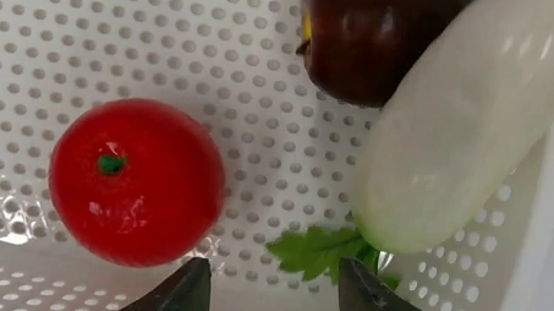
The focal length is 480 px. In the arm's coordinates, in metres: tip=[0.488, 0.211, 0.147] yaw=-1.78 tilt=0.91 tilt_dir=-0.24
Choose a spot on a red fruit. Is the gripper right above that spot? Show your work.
Red fruit: pixel (136, 178)
Spot straight below the gripper: (268, 245)
Error right in the image ≈ -0.055 m
Error up in the image ≈ 0.031 m
Image right, in the arm's axes = (cos(yaw), sin(yaw)) = (cos(-1.78), sin(-1.78)) = (-0.208, -0.978)
Image up, in the arm's axes = (-sin(yaw), cos(yaw)) = (0.978, -0.208)
Move = error right * image right + error up * image up = -0.055 * (-0.208, -0.978) + 0.031 * (0.978, -0.208) = (0.042, 0.047) m
Target = tip + move = (0.488, 0.211) + (0.042, 0.047) = (0.530, 0.258) m
Distance to move = sqrt(0.042^2 + 0.047^2) = 0.063 m
Lined up (within 0.02 m)? 0.063 >= 0.02, so no
